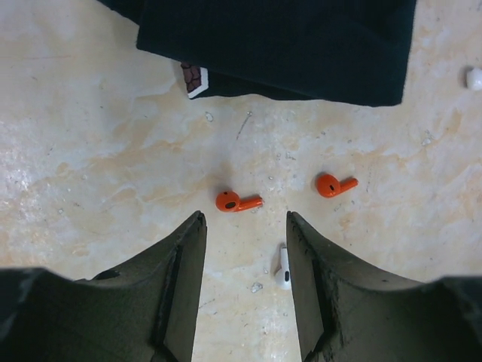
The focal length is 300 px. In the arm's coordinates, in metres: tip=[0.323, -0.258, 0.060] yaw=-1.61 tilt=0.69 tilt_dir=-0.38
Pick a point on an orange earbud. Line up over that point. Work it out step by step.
Orange earbud: at (228, 201)
Where the gripper would land: (230, 197)
Gap right in the picture ≈ -0.002 m
Gap up in the picture ≈ -0.003 m
Picture right, in the arm's axes = (cos(yaw), sin(yaw)) = (cos(-1.61), sin(-1.61)) = (-0.039, -0.999)
Picture up, in the arm's axes = (-sin(yaw), cos(yaw)) = (0.999, -0.039)
Move = gap right × picture right + gap up × picture up = -0.002 × (-0.039, -0.999) + (-0.003) × (0.999, -0.039) = (-0.003, 0.002) m
New position = tip + move = (0.323, -0.258) + (-0.003, 0.002) = (0.320, -0.256) m
Length of the move = √((-0.003)² + 0.002²) = 0.004 m
Lined up to begin with (within 0.02 m)? 0.004 < 0.02, so yes
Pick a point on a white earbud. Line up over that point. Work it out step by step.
White earbud: at (283, 275)
Where the gripper would land: (230, 197)
Gap right in the picture ≈ 0.036 m
Gap up in the picture ≈ -0.062 m
Picture right, in the arm's axes = (cos(yaw), sin(yaw)) = (cos(-1.61), sin(-1.61)) = (-0.039, -0.999)
Picture up, in the arm's axes = (-sin(yaw), cos(yaw)) = (0.999, -0.039)
Move = gap right × picture right + gap up × picture up = 0.036 × (-0.039, -0.999) + (-0.062) × (0.999, -0.039) = (-0.063, -0.034) m
New position = tip + move = (0.323, -0.258) + (-0.063, -0.034) = (0.260, -0.292) m
Length of the move = √((-0.063)² + (-0.034)²) = 0.072 m
Lined up to begin with (within 0.02 m)? 0.072 ≥ 0.02, so no
